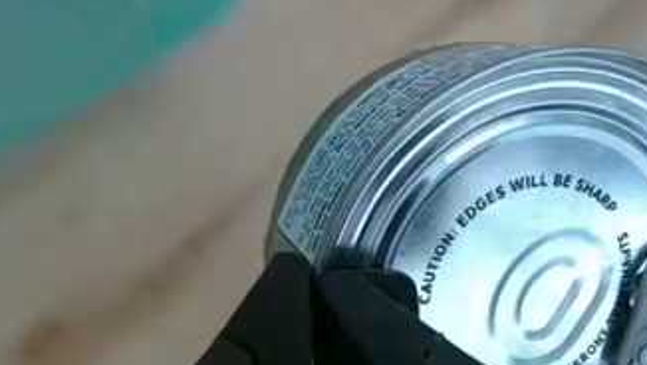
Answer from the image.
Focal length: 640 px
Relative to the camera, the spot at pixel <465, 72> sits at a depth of 0.112 meters.
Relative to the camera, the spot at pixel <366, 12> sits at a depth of 0.266 meters.
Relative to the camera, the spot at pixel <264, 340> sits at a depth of 0.074 meters.
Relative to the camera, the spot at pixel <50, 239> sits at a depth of 0.205 meters.
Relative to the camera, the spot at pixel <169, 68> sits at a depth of 0.227 meters.
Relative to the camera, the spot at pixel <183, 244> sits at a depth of 0.226 meters.
